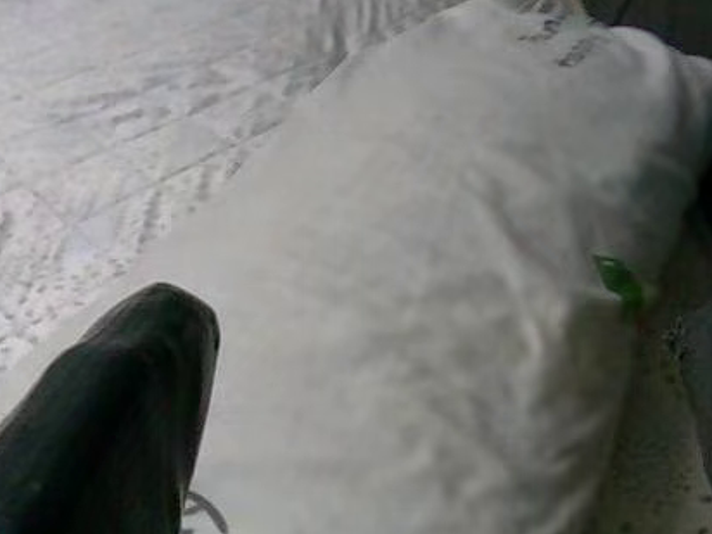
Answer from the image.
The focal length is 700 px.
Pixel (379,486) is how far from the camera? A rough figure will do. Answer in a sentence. The distance between the lens and pixel (379,486) is 30 cm.
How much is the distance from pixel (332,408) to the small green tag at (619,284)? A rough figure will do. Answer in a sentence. The Euclidean distance from pixel (332,408) to the small green tag at (619,284) measures 19 cm.
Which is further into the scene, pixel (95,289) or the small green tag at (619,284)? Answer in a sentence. Of pixel (95,289) and the small green tag at (619,284), the one with the larger depth is pixel (95,289).
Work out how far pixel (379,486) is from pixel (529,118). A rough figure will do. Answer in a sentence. A straight line from pixel (379,486) to pixel (529,118) would be 27 cm long.
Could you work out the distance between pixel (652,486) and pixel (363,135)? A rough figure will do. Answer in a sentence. Pixel (652,486) and pixel (363,135) sit about 29 cm from each other.
